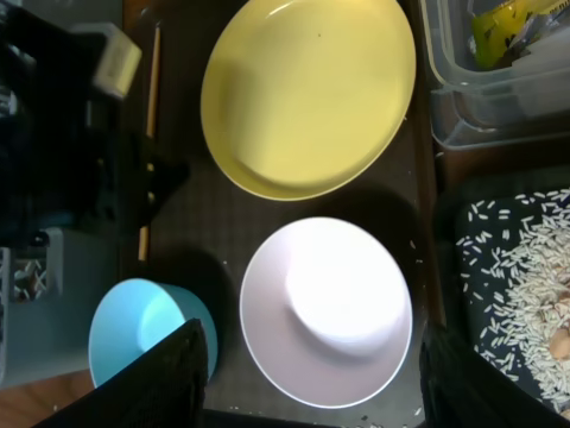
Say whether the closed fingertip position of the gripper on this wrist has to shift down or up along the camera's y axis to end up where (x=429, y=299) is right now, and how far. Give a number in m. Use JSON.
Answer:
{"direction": "down", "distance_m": 0.023}

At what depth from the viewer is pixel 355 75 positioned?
0.294 m

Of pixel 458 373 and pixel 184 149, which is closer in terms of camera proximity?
pixel 458 373

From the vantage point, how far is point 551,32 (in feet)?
0.696

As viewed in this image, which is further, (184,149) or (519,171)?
(184,149)

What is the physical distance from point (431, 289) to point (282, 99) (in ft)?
0.631

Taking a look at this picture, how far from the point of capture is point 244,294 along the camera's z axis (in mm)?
284

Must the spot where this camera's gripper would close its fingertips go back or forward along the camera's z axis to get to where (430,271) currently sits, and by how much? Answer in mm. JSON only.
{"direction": "forward", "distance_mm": 163}

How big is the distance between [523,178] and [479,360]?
0.200 metres

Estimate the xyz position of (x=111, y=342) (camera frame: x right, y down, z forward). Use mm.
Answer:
(-156, 116, 357)

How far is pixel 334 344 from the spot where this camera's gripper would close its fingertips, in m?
0.201

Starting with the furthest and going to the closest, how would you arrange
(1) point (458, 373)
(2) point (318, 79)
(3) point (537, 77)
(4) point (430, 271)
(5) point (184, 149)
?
(5) point (184, 149)
(2) point (318, 79)
(4) point (430, 271)
(3) point (537, 77)
(1) point (458, 373)

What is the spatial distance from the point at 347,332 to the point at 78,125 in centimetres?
22.3

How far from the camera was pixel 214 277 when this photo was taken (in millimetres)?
346

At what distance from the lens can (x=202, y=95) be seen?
34.2 centimetres

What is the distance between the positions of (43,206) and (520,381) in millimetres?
298

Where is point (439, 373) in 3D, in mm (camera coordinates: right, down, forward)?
(34, 35, 82)

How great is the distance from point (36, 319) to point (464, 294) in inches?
13.65

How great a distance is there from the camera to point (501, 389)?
0.201 feet

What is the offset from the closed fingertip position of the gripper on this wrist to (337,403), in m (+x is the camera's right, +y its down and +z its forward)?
(0.028, 0.085, 0.145)

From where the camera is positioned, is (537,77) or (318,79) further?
(318,79)

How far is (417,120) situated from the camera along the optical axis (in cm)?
26.9

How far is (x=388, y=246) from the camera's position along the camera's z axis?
0.897ft

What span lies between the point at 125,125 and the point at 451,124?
327mm

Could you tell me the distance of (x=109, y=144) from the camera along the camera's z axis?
0.235 m

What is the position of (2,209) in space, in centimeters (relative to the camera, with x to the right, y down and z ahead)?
(-14.3, -0.2, 20.4)

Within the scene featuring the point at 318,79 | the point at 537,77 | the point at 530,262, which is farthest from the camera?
the point at 318,79
